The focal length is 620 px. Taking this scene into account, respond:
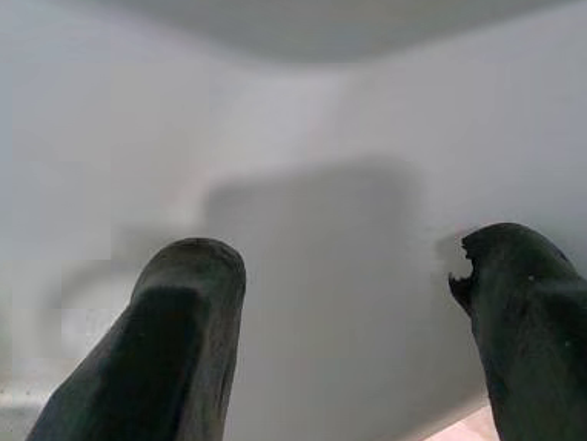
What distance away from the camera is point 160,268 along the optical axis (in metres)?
0.088

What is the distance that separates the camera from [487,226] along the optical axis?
0.348ft

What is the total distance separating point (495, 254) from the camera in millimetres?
90

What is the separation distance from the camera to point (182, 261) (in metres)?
0.086

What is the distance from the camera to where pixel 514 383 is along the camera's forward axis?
77 millimetres

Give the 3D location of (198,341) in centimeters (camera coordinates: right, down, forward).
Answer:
(-1.1, 1.4, 7.0)

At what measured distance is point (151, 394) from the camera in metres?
0.063

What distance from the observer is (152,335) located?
2.64 inches

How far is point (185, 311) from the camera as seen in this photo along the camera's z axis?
0.072 metres

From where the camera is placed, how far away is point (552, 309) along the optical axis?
2.82 inches
